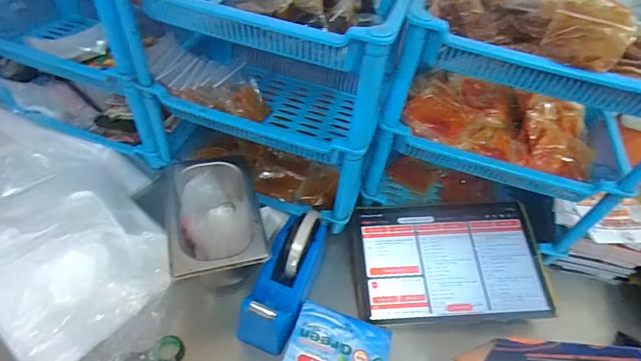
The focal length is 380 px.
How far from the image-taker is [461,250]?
0.52 metres

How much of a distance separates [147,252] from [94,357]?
13.0cm

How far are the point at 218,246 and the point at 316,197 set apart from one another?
0.554 ft

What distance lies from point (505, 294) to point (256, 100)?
425 mm

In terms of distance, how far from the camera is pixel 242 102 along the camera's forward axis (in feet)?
1.64

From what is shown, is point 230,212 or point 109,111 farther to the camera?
point 109,111

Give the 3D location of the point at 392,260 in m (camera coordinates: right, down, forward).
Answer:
(0.100, 0.110, 0.520)

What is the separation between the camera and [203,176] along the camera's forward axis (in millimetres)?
529

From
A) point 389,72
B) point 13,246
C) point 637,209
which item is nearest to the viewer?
point 389,72

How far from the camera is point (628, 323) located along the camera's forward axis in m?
0.54

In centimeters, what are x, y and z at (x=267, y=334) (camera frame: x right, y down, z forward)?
(-6.2, 18.0, 44.2)

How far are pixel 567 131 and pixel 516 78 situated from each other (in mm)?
183

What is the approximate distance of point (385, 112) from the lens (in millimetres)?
460

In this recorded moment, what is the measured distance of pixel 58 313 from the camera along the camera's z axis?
0.43m

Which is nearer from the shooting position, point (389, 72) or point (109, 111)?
point (389, 72)

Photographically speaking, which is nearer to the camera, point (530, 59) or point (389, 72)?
point (530, 59)

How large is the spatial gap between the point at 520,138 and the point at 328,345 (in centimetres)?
36.6

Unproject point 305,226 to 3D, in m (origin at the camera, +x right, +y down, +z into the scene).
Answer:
(-0.018, 0.055, 0.454)

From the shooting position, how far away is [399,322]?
48.4cm

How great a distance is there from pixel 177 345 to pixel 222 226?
0.16m

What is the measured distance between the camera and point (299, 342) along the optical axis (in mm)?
435

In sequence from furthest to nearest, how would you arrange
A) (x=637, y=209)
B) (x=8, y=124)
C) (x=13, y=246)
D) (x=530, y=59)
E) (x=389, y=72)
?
(x=8, y=124) > (x=637, y=209) > (x=13, y=246) > (x=389, y=72) > (x=530, y=59)

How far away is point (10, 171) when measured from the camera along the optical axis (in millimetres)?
542
